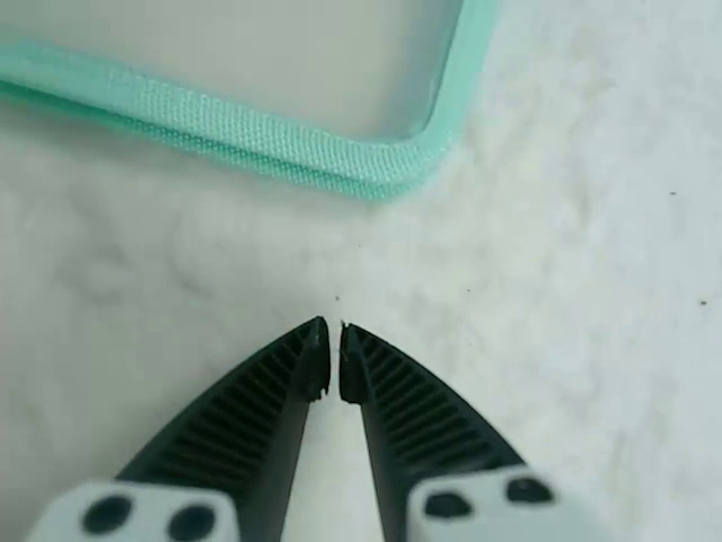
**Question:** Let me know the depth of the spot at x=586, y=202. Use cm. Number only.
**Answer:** 18.8

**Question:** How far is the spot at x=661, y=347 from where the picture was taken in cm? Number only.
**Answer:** 18.7

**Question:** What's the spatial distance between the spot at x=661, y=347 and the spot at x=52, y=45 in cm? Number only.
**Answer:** 23.0

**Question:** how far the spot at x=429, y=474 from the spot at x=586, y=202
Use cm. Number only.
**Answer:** 13.7

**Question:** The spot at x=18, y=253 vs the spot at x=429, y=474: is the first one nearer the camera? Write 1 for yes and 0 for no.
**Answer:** 0

